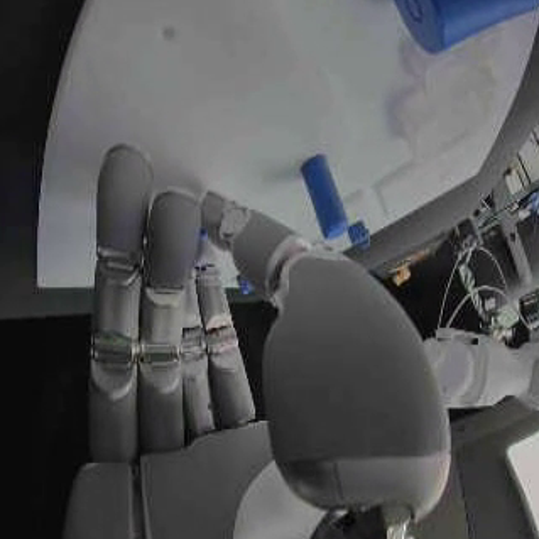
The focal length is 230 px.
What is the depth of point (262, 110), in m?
0.100
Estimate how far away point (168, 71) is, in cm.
6.8
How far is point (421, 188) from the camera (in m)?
0.223
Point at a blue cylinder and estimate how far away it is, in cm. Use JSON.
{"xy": [330, 213], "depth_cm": 11.4}
